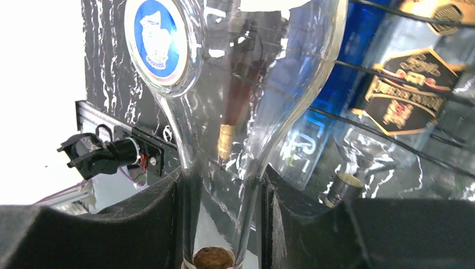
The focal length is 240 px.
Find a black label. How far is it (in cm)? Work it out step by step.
Position in the image: (401, 106)
Edge pixels: (382, 77), (441, 109)
Size in the image = sqrt((441 - 382)^2 + (109 - 77)^2) = 67 px
True size: about 5.2 cm
Depth = focal length * true size / size in the image = 240 * 5.2 / 67 = 18.6 cm
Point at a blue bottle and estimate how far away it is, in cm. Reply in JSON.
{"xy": [309, 137], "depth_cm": 30.1}
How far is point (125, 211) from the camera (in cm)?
6.9
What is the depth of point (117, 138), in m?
0.632
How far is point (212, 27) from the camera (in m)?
0.071
